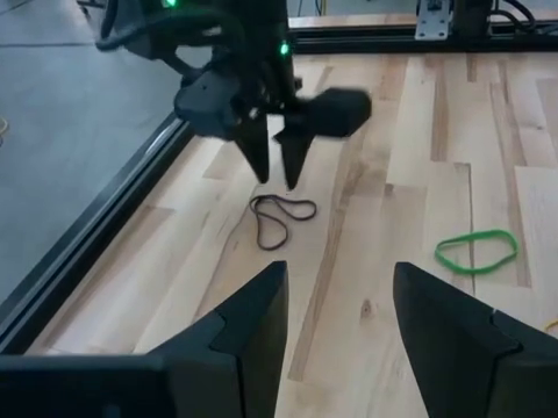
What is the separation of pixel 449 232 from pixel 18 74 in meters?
3.964

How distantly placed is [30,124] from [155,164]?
2.706 metres

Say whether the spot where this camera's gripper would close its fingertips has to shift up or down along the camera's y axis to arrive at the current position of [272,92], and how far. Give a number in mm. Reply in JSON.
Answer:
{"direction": "up", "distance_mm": 118}

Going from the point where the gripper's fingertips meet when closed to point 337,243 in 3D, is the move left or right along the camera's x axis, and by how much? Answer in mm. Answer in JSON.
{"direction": "right", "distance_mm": 38}

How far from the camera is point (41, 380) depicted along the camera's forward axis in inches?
1.42

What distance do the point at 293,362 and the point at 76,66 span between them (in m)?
3.679

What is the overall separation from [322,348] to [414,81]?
1.391 ft

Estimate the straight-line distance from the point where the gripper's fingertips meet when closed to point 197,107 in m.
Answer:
0.223

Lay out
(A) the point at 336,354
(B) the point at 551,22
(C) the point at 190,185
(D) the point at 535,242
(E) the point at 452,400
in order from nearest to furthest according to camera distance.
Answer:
(E) the point at 452,400 → (A) the point at 336,354 → (D) the point at 535,242 → (C) the point at 190,185 → (B) the point at 551,22

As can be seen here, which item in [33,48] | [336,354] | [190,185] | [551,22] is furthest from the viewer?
[33,48]

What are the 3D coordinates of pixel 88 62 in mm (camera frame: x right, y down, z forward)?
(-1594, -1241, 3292)

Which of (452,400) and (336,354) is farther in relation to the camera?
(336,354)

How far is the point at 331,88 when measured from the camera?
1.043 ft

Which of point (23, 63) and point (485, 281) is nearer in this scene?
point (485, 281)

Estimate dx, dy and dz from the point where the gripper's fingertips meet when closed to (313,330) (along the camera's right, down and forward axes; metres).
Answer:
(0.009, 0.077, 0.190)

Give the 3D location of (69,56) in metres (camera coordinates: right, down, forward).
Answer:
(-1.849, -1.355, 3.469)

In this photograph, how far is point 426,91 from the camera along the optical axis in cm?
51.8

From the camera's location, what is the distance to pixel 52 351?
13.05 inches

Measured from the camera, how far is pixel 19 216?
1973 mm

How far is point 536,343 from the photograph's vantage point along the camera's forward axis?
58 millimetres

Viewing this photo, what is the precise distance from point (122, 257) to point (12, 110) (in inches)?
122.91

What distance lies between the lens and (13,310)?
351 millimetres

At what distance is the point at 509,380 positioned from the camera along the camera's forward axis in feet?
0.172

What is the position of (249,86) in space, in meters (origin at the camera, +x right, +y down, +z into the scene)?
(-0.022, -0.092, 0.286)

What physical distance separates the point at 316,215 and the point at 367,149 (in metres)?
0.121

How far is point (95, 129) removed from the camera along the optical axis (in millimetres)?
2484

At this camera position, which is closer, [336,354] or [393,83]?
[336,354]
